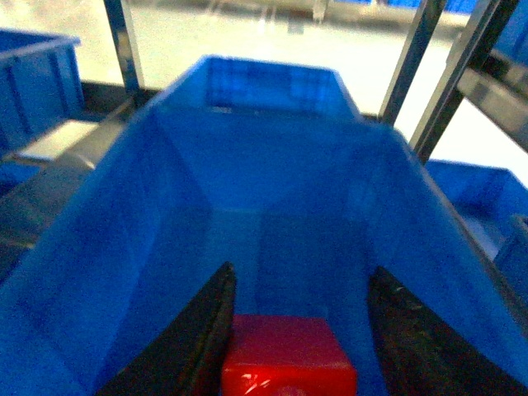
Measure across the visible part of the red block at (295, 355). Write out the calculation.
True span ≈ 2.9 cm
Endpoints: (228, 355), (345, 355)
Span in pixels = 345 - 228 = 117 px
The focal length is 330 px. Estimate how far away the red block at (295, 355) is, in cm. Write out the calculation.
Depth = focal length * true span / span in pixels = 330 * 2.9 / 117 = 8.2 cm
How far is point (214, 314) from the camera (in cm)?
7.4
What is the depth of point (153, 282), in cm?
39.6
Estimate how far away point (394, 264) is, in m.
0.367
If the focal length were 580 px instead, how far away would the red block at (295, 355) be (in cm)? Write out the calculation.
Depth = focal length * true span / span in pixels = 580 * 2.9 / 117 = 14.4 cm
